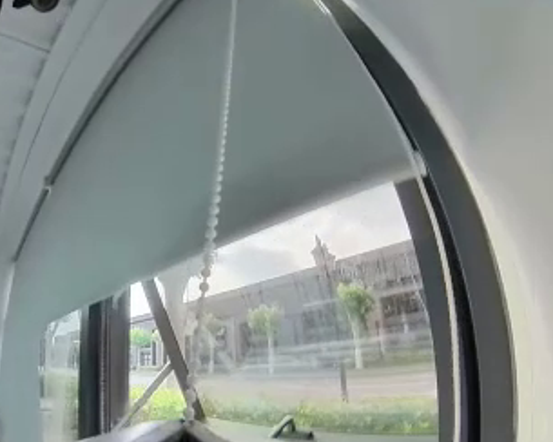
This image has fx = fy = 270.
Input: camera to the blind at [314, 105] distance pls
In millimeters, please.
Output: 443
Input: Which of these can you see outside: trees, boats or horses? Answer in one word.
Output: Trees
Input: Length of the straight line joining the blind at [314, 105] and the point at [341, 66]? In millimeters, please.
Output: 79
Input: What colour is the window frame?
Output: Dark grey
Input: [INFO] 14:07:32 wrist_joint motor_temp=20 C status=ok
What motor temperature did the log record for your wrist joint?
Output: 20 C
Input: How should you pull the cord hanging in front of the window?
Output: Grip it gently and pull it slowly straight down, without yanking.
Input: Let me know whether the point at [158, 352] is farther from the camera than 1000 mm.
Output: no
